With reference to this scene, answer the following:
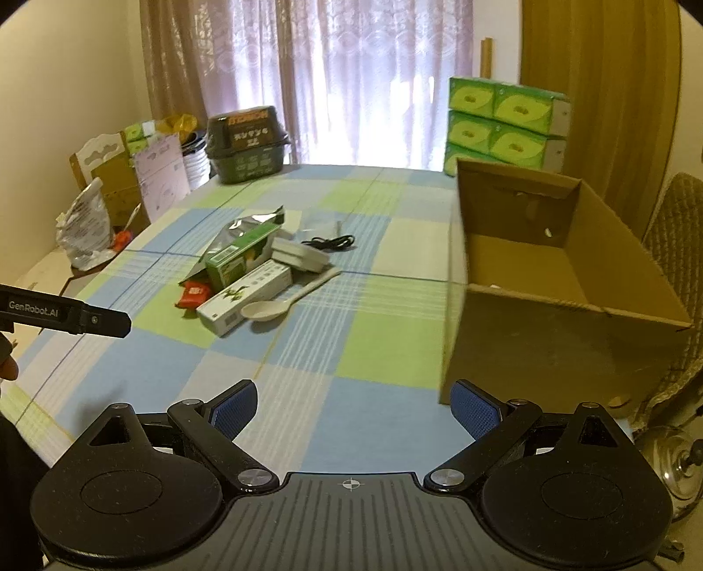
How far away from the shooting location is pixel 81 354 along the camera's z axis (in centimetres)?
32.9

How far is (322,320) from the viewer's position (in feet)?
1.226

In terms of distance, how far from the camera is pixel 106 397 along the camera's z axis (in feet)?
0.922

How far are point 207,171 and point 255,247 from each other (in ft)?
4.877

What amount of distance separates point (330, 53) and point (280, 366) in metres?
1.564

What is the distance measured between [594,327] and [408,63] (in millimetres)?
1538

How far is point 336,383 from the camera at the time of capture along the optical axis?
305 millimetres

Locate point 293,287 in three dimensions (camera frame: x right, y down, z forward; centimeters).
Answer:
(-7.4, -2.1, 42.4)

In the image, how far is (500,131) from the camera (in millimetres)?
545

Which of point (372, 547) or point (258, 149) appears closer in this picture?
point (372, 547)

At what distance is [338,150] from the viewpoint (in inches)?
63.13

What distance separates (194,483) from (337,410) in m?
0.238

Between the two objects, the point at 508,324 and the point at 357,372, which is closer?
the point at 508,324

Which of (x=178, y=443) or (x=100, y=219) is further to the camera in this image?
(x=100, y=219)

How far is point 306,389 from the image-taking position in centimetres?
30.0

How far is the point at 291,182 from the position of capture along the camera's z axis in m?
0.722

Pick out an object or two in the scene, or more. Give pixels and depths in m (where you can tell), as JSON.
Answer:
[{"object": "black cable", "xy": [329, 241]}, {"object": "quilted chair", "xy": [677, 247]}, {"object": "open cardboard box", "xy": [562, 280], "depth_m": 0.409}]

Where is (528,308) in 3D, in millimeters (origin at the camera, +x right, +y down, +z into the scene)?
(116, 3, 192)
